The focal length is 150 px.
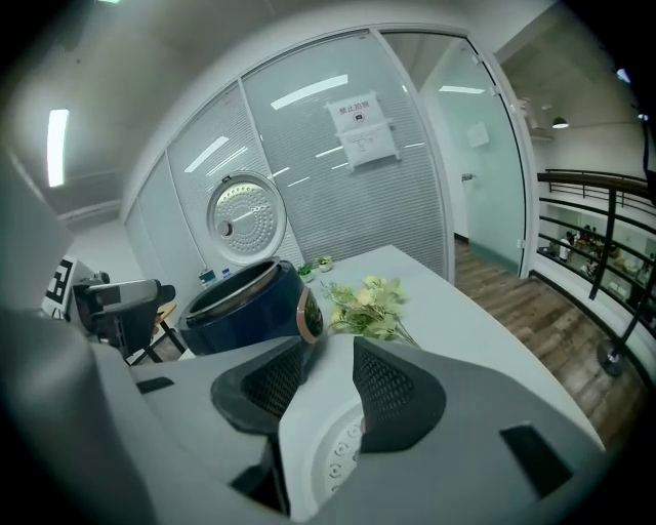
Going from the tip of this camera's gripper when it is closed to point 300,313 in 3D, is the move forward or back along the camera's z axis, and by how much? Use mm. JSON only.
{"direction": "forward", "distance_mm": 154}

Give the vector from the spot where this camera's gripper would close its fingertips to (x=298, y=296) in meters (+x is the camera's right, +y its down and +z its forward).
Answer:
(-0.042, 0.012, 0.169)

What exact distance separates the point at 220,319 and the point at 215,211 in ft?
1.202

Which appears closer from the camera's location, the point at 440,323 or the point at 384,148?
the point at 440,323

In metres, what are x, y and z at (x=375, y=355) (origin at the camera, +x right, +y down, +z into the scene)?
(0.029, 0.055, 0.080)

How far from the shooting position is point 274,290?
233 millimetres

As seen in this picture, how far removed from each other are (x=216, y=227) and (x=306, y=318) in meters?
0.393

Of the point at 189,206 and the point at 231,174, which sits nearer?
the point at 231,174

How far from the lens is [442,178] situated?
0.813 meters

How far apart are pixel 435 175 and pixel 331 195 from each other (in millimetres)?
722

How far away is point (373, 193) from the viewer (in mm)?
948

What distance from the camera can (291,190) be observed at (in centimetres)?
102.2

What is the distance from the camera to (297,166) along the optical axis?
3.132ft

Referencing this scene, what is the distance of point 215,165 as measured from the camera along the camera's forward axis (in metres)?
1.017

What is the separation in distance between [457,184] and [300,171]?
6.996 feet

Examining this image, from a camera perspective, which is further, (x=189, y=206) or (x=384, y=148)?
(x=189, y=206)

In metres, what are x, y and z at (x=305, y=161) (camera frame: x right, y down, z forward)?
(-0.133, -0.673, 0.934)

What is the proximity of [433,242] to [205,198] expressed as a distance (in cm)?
193.3

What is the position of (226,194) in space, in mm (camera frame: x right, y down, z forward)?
(-289, -194, 383)

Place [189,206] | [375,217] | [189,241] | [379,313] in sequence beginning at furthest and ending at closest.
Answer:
[189,241] > [189,206] > [375,217] > [379,313]

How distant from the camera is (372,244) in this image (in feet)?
3.532

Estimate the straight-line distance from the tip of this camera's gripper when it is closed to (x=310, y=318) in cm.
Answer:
17.8

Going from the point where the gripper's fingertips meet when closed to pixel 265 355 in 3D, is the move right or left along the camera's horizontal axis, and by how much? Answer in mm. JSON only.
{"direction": "left", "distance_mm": 25}

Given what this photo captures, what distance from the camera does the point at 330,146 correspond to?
2.862 feet

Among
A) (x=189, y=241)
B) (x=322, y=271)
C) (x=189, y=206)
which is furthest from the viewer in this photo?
(x=189, y=241)

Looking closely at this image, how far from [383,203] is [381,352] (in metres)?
1.048

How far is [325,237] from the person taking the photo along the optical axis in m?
1.114
